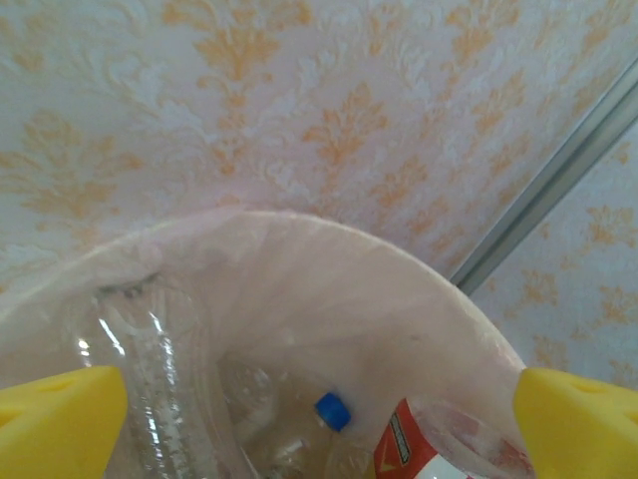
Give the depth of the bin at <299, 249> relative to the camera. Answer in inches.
I'd say 9.7 inches.
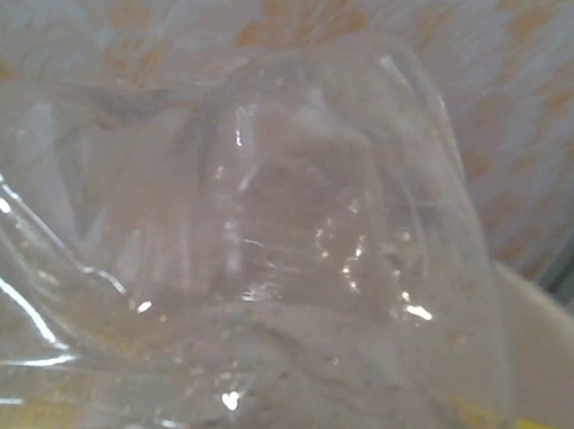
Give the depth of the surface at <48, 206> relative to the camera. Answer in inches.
I'd say 7.4 inches.
